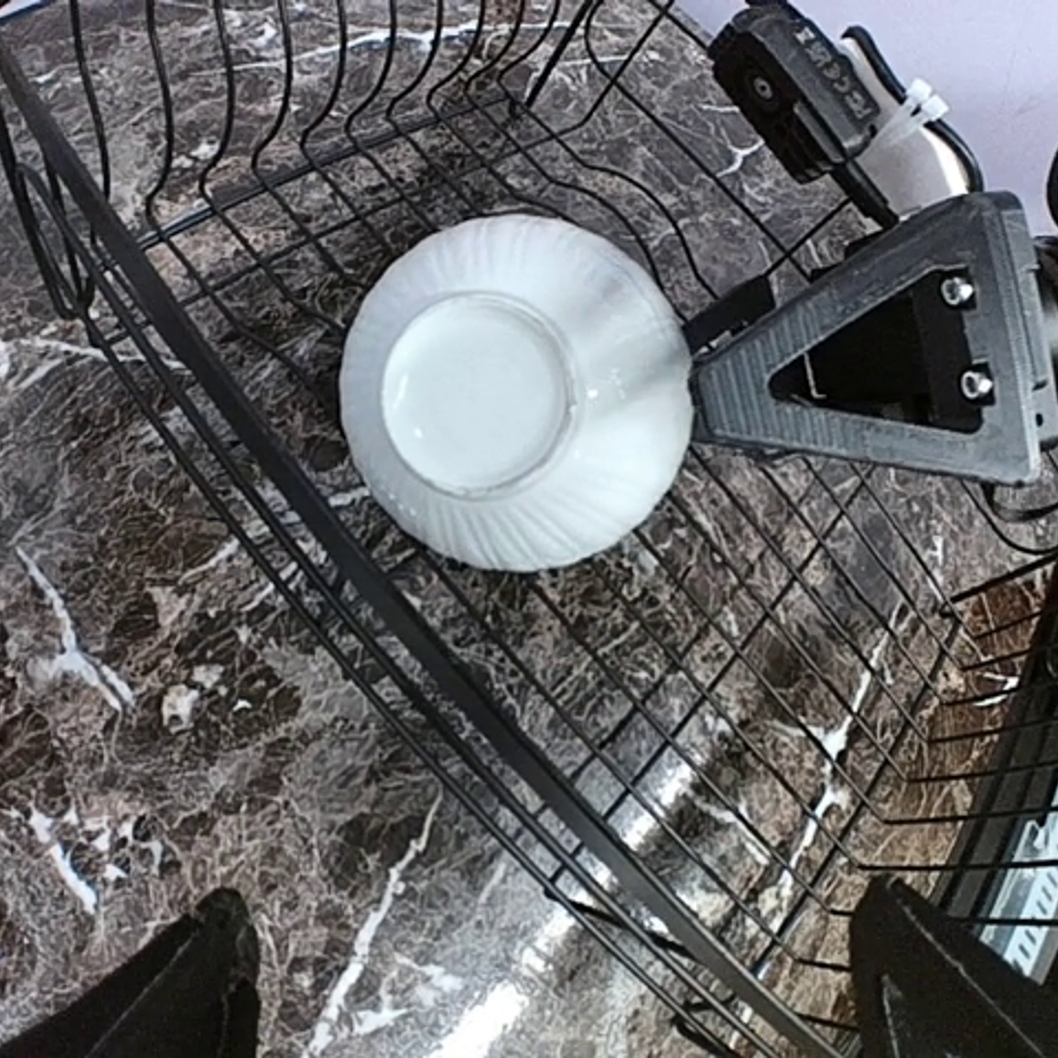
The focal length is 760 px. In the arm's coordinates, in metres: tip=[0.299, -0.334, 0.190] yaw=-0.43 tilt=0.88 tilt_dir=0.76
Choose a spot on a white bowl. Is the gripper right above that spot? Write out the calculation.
White bowl: at (516, 358)
Spot straight below the gripper: (345, 859)
Offset right in the image ≈ 0.017 m
Offset up in the image ≈ 0.131 m
Image right, in the arm's axes = (cos(yaw), sin(yaw)) = (cos(-0.43), sin(-0.43)) = (0.909, -0.417)
Image up, in the arm's axes = (-sin(yaw), cos(yaw)) = (0.417, 0.909)
Move = offset right × image right + offset up × image up = 0.017 × (0.909, -0.417) + 0.131 × (0.417, 0.909) = (0.070, 0.112) m
Target = tip + move = (0.299, -0.334) + (0.070, 0.112) = (0.369, -0.222) m
Distance to move = √(0.070² + 0.112²) = 0.132 m
Lined up (within 0.02 m)? 0.132 ≥ 0.02, so no
